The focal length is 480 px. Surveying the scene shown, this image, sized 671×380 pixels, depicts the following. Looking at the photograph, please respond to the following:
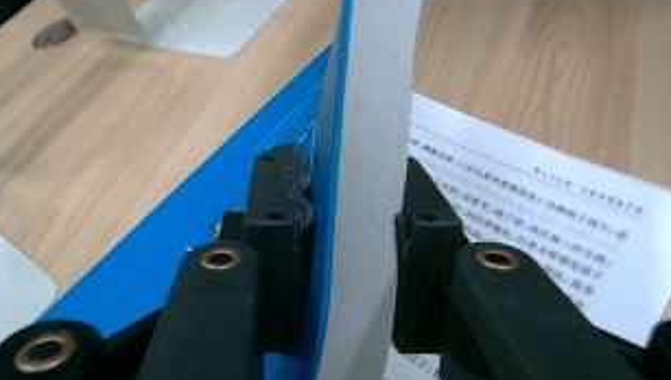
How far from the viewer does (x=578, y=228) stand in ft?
0.646

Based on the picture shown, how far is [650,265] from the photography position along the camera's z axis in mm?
182

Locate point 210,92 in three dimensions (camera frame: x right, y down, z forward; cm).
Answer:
(-8.1, -6.3, 30.2)

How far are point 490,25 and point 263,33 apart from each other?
151mm

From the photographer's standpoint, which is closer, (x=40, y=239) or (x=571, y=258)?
(x=571, y=258)

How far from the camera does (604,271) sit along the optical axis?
0.183 meters

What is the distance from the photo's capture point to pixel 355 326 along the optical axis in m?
0.082

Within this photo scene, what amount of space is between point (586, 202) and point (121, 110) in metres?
0.273

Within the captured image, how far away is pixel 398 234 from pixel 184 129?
0.226m

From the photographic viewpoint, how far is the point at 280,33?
333 millimetres

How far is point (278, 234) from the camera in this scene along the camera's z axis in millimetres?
80

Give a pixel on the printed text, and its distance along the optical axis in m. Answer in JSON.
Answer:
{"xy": [538, 232], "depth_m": 0.198}

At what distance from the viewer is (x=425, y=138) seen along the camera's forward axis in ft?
0.800

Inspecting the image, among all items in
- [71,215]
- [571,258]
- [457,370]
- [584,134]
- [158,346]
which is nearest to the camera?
[158,346]

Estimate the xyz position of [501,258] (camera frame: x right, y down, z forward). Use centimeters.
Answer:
(2.6, 1.1, 7.8)

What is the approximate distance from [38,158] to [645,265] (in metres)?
0.326

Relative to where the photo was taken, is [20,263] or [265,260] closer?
[265,260]

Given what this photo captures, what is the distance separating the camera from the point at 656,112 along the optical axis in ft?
0.753
